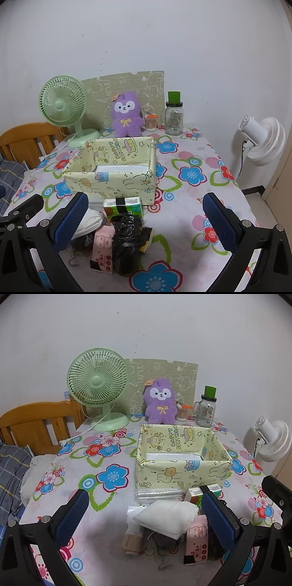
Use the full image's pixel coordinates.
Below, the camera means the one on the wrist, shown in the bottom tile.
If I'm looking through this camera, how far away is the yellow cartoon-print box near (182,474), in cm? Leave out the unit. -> 24.8
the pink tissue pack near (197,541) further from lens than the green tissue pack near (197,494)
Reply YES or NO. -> NO
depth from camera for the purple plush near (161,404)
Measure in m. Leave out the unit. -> 0.568
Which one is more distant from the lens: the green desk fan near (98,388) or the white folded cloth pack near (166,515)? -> green desk fan
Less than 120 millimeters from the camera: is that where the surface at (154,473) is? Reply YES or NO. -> NO
